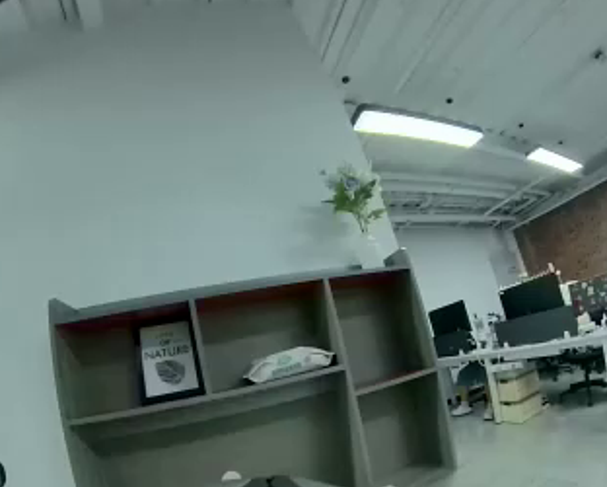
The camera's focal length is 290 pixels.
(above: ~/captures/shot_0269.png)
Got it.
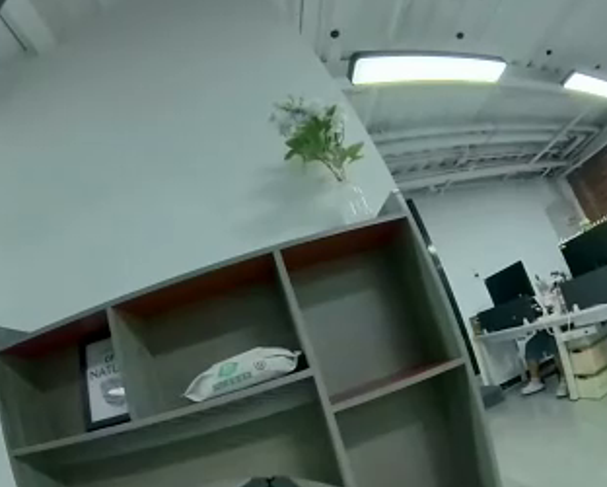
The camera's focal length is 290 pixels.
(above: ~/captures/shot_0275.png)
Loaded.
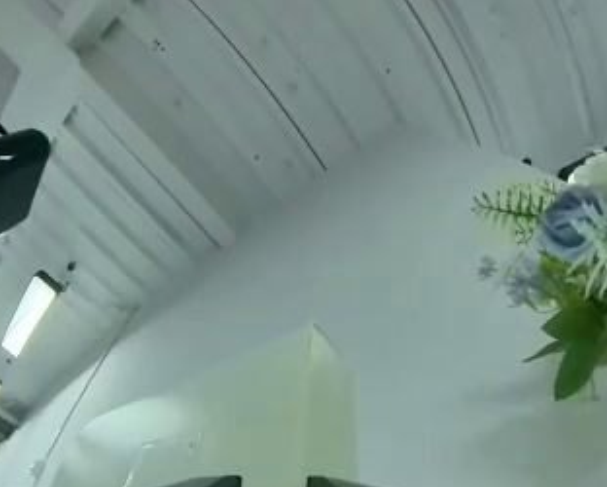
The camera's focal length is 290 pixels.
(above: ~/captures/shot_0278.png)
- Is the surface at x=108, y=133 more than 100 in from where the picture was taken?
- no
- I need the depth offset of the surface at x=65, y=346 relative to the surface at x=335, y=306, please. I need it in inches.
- 58 in behind.
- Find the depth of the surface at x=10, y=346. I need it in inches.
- About 61 in.
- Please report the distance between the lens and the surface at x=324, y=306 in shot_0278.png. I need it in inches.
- Approximately 22 in.
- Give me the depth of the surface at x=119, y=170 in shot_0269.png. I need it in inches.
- Somewhere near 32 in.
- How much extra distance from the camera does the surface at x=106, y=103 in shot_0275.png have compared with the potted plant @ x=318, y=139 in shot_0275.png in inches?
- My estimate is 10 in.
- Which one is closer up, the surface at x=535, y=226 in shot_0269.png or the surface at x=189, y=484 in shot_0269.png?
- It's the surface at x=189, y=484 in shot_0269.png.
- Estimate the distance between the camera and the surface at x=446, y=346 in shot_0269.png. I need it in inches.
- 125 in.
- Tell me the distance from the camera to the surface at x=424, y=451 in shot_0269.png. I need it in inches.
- 27 in or so.
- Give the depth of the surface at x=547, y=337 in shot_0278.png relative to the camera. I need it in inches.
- It's about 10 in away.
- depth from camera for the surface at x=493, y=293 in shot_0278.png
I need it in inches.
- 14 in or so.
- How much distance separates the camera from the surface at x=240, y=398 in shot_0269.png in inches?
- Depth: 24 in.
